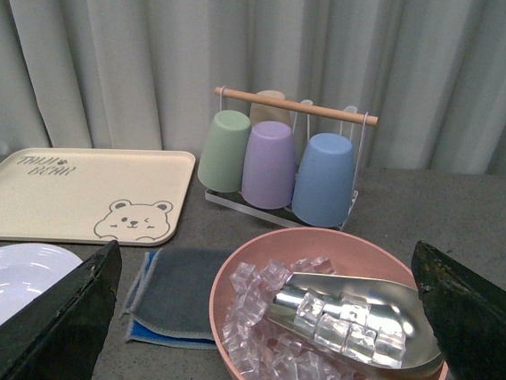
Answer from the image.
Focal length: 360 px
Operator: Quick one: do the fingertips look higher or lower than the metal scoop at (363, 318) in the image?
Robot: higher
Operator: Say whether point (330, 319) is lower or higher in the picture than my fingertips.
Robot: lower
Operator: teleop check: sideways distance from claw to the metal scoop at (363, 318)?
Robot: right 108 millimetres
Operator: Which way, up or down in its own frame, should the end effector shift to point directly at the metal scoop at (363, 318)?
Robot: down
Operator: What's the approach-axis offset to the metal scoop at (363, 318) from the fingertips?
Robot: 126 millimetres
